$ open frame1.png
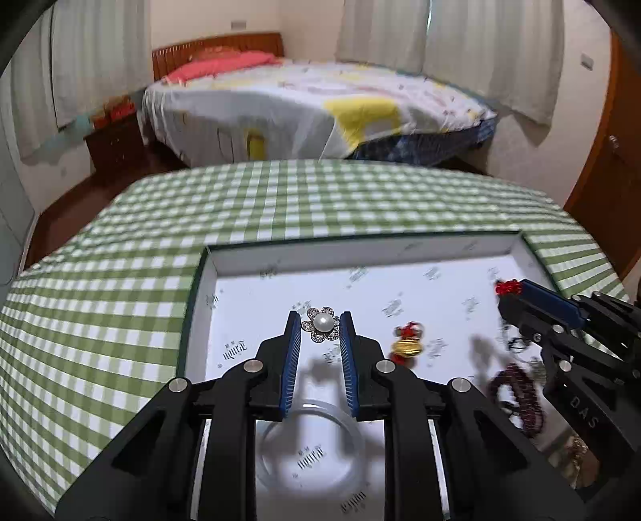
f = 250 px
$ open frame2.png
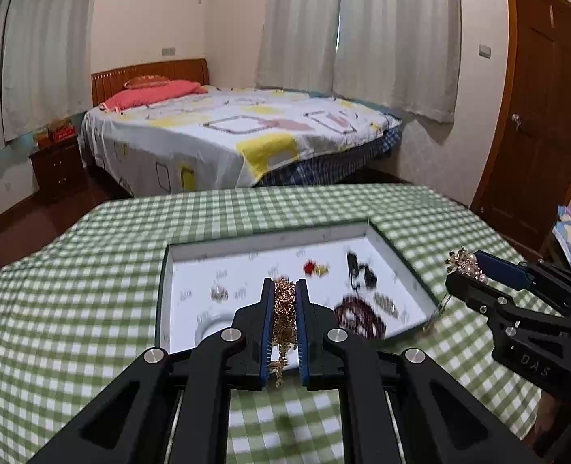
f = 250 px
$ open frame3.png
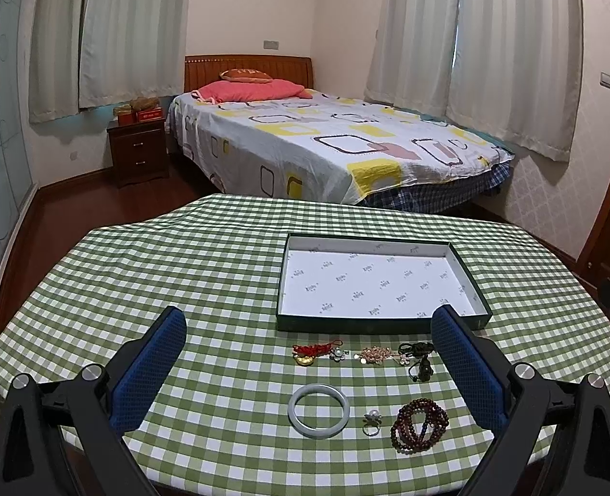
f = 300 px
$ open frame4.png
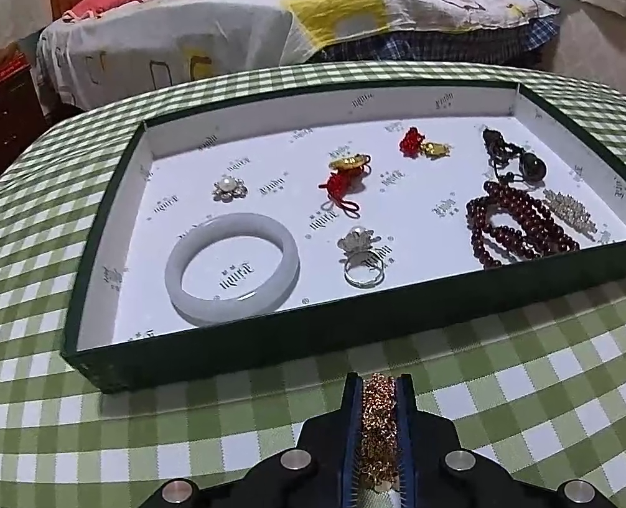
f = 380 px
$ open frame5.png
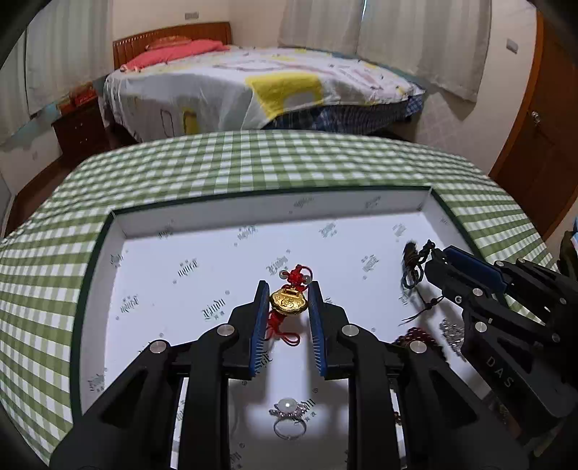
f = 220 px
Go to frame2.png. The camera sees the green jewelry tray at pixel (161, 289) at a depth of 27.3 cm.
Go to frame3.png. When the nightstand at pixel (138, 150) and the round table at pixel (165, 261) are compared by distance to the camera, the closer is the round table.
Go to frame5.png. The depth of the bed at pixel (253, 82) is 34.5 cm.
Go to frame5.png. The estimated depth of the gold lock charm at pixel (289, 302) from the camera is 12.2 cm.
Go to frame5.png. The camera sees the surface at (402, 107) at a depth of 99.2 cm.
